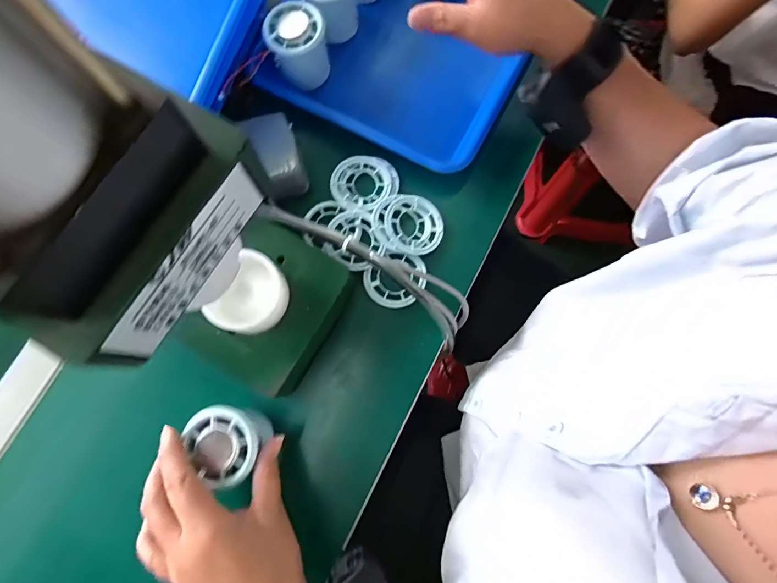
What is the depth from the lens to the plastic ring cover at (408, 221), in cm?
38.4
